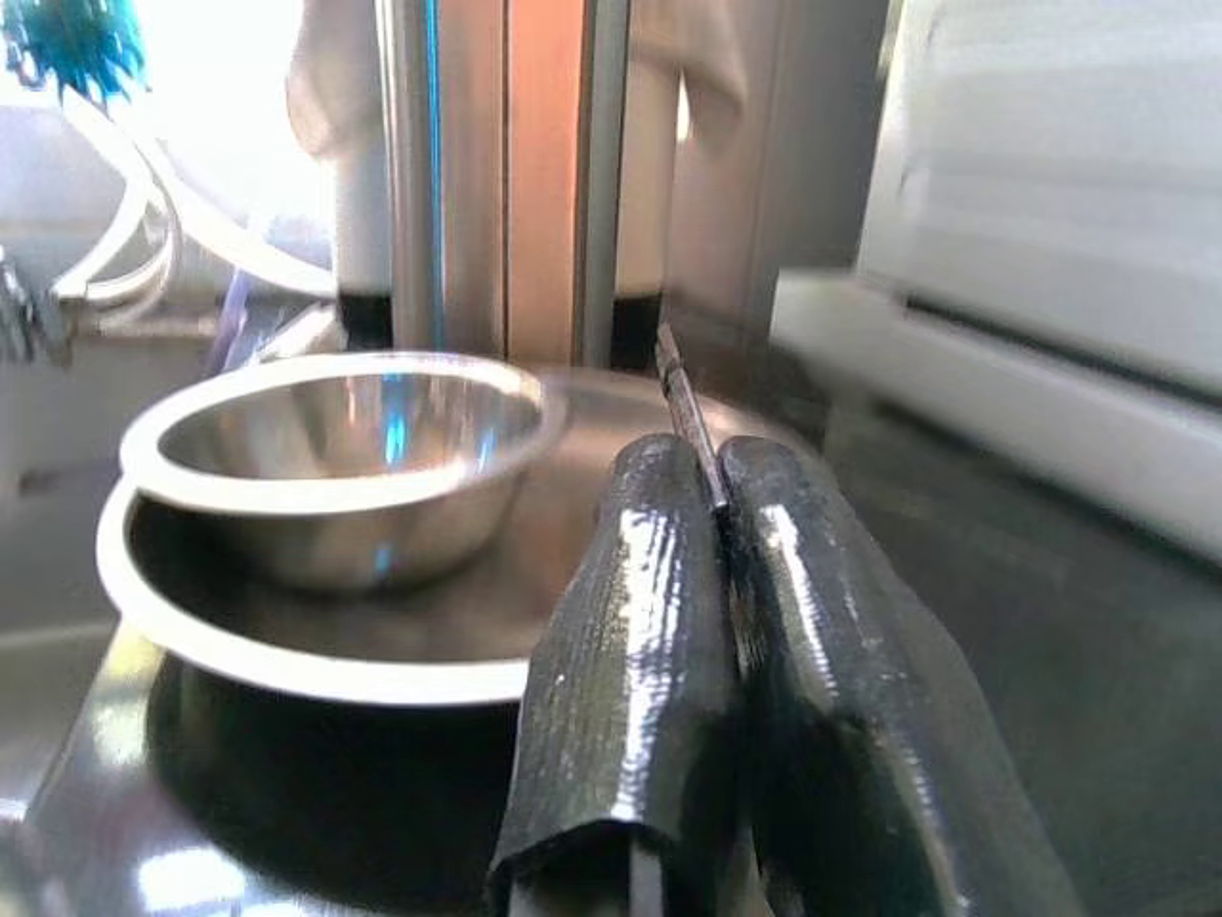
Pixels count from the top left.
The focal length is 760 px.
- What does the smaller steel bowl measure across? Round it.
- ~10 centimeters
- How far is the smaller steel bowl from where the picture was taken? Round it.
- ~25 centimeters
